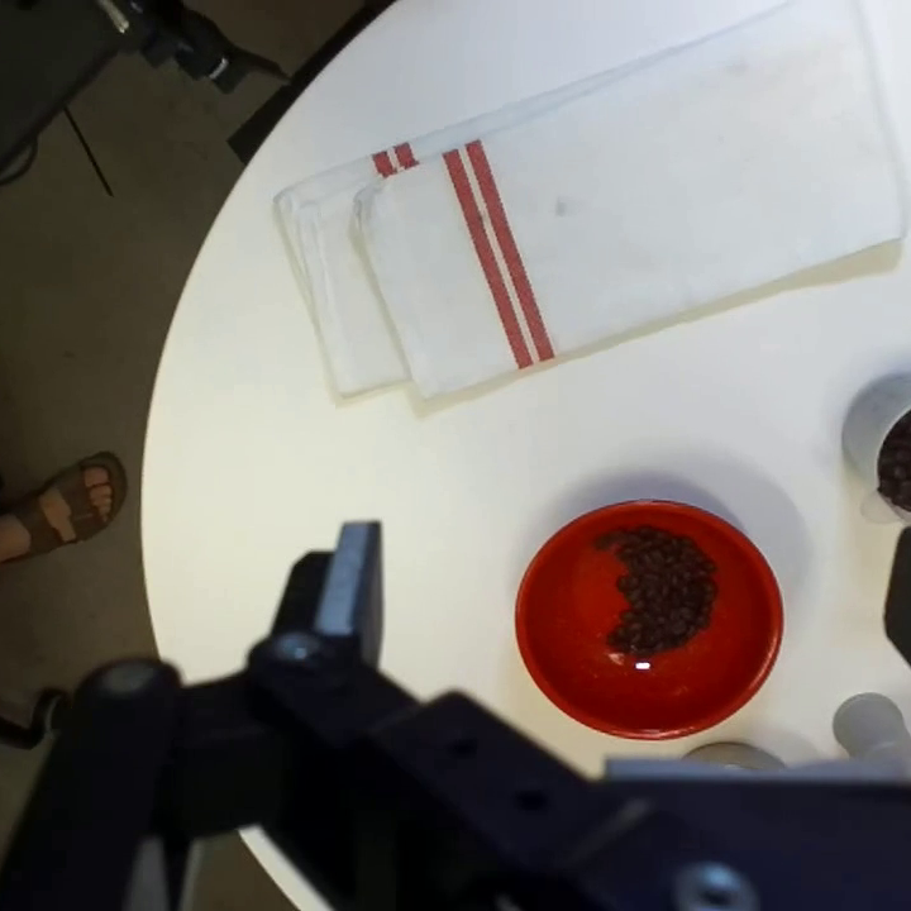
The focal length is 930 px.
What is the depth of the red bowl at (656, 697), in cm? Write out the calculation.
True size ≈ 16.7 cm
Opposite edges: (515, 619), (781, 619)
Size in the image = 781 − 515 = 266 px
Distance = focal length × true size / size in the image = 930 × 16.7 / 266 = 58.4 cm
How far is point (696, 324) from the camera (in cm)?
58.6
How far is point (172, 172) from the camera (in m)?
1.551
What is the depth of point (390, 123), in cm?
58.2
